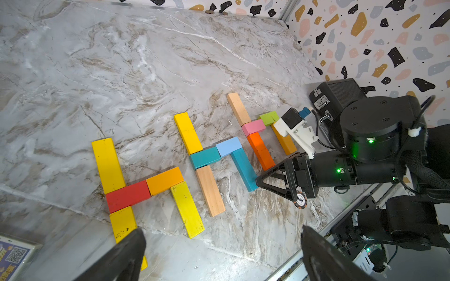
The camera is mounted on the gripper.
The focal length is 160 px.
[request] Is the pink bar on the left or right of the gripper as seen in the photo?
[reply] right
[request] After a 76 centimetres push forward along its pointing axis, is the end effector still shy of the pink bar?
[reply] nope
